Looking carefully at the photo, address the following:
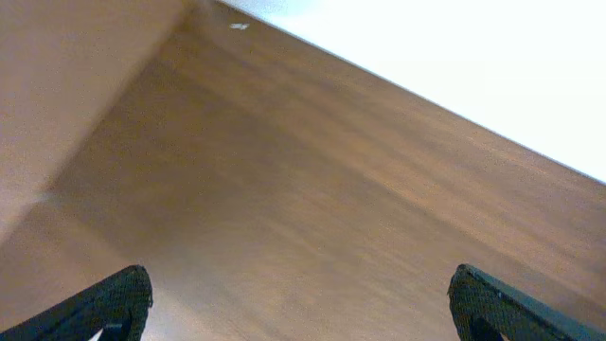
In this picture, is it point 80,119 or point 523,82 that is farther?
point 80,119

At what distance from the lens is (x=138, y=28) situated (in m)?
0.484

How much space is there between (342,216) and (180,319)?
0.832 ft

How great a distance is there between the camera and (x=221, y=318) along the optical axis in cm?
39.7

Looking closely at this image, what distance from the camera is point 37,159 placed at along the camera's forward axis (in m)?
0.440

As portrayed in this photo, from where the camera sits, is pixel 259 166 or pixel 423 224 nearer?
pixel 423 224

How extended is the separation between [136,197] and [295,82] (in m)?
0.296

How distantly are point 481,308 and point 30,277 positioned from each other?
0.572m

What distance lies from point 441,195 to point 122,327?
16.15 inches

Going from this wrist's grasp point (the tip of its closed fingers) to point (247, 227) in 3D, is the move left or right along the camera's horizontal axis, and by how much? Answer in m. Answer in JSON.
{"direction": "left", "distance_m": 0.078}

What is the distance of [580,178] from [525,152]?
0.245 feet

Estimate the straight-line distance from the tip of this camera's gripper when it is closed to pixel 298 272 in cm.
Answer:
32.6

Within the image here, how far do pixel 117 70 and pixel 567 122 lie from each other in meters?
0.629

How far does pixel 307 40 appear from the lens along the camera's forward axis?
1.645ft

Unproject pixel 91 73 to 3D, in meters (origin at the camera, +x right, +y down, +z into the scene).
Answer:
(-0.314, -0.144, 0.449)

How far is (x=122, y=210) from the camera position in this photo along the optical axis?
17.65 inches

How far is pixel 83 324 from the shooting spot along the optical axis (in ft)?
0.220

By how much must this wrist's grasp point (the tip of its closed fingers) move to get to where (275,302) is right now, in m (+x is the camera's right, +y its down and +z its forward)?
(-0.037, 0.136, 0.302)

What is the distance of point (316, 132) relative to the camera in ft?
1.501

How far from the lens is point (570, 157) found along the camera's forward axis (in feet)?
1.317

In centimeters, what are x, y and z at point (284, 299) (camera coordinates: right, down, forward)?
(-2.6, 16.7, 39.8)

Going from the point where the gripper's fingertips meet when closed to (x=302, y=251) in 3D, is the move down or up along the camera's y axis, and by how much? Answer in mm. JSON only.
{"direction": "down", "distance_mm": 74}

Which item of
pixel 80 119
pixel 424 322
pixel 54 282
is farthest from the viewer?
pixel 80 119

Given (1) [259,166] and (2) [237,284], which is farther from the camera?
(1) [259,166]

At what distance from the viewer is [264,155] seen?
0.454 metres

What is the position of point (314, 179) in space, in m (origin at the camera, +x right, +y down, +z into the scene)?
(0.015, 0.012, 0.438)

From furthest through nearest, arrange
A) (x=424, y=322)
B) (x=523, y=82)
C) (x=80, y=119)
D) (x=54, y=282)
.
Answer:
1. (x=80, y=119)
2. (x=54, y=282)
3. (x=424, y=322)
4. (x=523, y=82)
